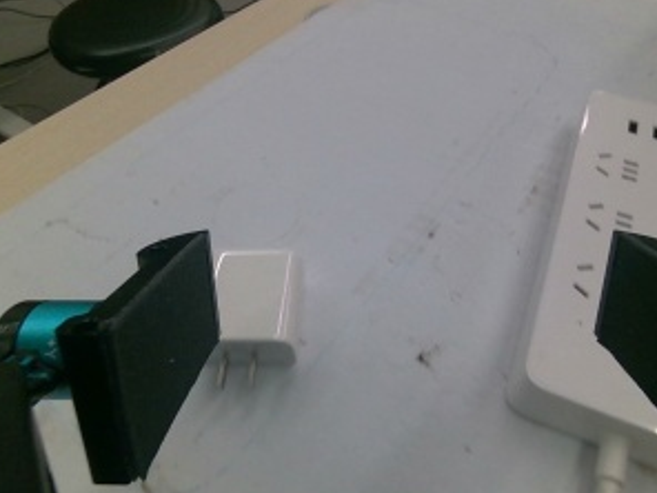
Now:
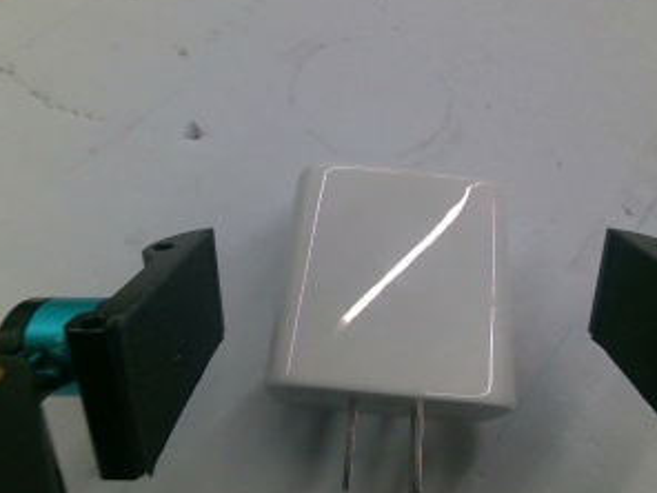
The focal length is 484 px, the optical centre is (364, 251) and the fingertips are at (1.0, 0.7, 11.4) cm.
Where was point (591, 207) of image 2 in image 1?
[369, 260]
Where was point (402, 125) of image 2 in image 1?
[271, 228]
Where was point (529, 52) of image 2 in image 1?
[347, 181]
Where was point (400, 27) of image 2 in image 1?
[275, 175]
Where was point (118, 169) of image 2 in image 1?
[121, 266]
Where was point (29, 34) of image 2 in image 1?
[75, 200]
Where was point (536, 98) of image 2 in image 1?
[347, 206]
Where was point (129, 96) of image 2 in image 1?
[127, 228]
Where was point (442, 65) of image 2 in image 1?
[297, 194]
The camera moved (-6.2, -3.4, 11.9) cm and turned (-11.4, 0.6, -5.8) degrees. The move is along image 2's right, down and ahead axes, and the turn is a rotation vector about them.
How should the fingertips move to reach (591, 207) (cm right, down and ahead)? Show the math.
Same point in image 1: (369, 260)
Lens distortion: small
Corrected for the turn = (369, 260) rotated by (11.4, -0.6, 5.8) degrees = (368, 163)
Parallax in x = 368 - 591 = -223 px
Pixels from centre = 368 - 364 = 4 px
Depth = (focal length · move right - pixels from centre · move ahead) / parallax = (484 · (-6.2) - 4 · 11.9) / (-223) = (-3000.8 - 47.6) / (-223) = -3048.4 / (-223) = 13.7 cm
Right of the camera = (x - centre x) · depth / focal length = (591 - 364) · 13.7 / 484 = 6.4 cm
Down from the camera = (y - centre y) · depth / focal length = (207 - 251) · 13.7 / 484 = -1.2 cm
Offset = (right, down, depth) - fingertips = (6.4, -1.2, 13.7) - (1.0, 0.7, 11.4) = (5.4, -1.9, 2.3) cm
Between the fingers? no
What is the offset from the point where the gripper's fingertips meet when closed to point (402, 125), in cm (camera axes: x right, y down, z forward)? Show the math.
Same point in image 1: (271, 228)
Lens distortion: small
Corrected for the turn = (271, 228) rotated by (11.4, -0.6, 5.8) degrees = (271, 119)
Parallax in x = 271 - 402 = -131 px
Pixels from centre = 271 - 364 = -93 px
Depth = (focal length · move right - pixels from centre · move ahead) / parallax = (484 · (-6.2) - (-93) · 11.9) / (-131) = (-3000.8 - (-1106.7)) / (-131) = -1894.1 / (-131) = 14.5 cm
Right of the camera = (x - centre x) · depth / focal length = (402 - 364) · 14.5 / 484 = 1.1 cm
Down from the camera = (y - centre y) · depth / focal length = (125 - 251) · 14.5 / 484 = -3.8 cm
Offset = (right, down, depth) - fingertips = (1.1, -3.8, 14.5) - (1.0, 0.7, 11.4) = (0.1, -4.5, 3.1) cm
Between the fingers? no
